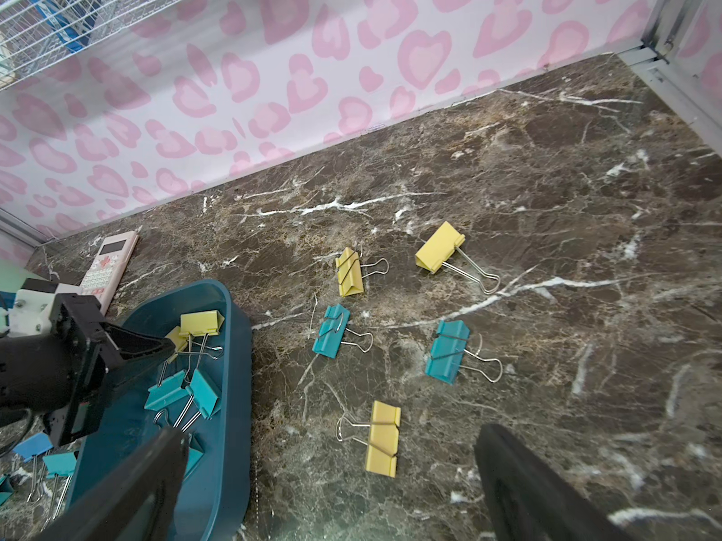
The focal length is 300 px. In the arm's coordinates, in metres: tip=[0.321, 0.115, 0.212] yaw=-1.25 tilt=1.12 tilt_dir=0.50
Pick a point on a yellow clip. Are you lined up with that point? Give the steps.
Yellow clip: pixel (349, 273)
Spot straight below the gripper: (414, 481)
Error right in the picture ≈ -0.037 m
Error up in the picture ≈ 0.182 m
Picture right, in the arm's axes = (cos(yaw), sin(yaw)) = (cos(-1.25), sin(-1.25)) = (0.315, -0.949)
Picture up, in the arm's axes = (-sin(yaw), cos(yaw)) = (0.949, 0.315)
Move = error right × picture right + error up × picture up = -0.037 × (0.315, -0.949) + 0.182 × (0.949, 0.315) = (0.161, 0.092) m
Target = tip + move = (0.321, 0.115) + (0.161, 0.092) = (0.482, 0.207) m
Distance to move = √(0.161² + 0.092²) = 0.185 m
Lined up (within 0.02 m)? 0.185 ≥ 0.02, so no
